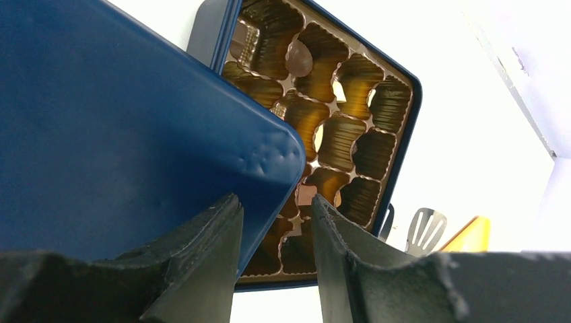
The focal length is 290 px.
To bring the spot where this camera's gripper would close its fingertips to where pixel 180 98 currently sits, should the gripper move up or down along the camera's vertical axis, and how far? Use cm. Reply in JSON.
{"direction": "up", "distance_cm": 4.5}

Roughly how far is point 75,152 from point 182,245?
0.210 feet

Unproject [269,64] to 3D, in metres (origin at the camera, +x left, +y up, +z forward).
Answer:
(0.010, 0.070, 0.202)

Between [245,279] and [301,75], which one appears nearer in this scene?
[245,279]

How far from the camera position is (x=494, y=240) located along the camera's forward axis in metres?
0.63

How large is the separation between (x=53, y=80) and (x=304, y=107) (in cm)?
14.9

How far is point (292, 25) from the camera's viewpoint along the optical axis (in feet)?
0.61

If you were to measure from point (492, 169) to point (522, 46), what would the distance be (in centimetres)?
21.1

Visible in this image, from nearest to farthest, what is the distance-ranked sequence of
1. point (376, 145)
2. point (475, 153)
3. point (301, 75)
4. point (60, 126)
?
1. point (60, 126)
2. point (301, 75)
3. point (376, 145)
4. point (475, 153)

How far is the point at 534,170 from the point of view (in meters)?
0.69

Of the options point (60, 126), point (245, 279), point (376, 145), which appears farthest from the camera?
point (376, 145)

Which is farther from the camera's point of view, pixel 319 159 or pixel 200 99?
pixel 319 159

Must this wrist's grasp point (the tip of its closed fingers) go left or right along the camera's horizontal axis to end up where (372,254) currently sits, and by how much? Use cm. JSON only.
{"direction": "right", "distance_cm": 2.7}

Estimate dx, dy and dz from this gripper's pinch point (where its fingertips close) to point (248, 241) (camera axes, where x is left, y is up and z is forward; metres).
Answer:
(0.014, -0.024, 0.007)

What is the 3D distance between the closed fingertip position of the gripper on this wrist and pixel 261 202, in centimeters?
0.8

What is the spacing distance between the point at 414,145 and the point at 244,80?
0.26 meters

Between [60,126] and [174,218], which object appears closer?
[60,126]

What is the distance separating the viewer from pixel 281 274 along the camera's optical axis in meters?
0.21

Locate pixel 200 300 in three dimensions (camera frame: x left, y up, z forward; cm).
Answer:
(2.3, -3.8, 8.1)

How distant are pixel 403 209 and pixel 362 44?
253 mm

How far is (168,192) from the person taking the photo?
5.08 inches

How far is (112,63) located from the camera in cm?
10.8

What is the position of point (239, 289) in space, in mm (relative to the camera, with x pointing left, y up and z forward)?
(29, -82, 191)

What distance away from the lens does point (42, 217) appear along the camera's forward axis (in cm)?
10.9

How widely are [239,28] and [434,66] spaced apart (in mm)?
264

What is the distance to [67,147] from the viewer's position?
107 mm

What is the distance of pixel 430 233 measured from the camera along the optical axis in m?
0.45
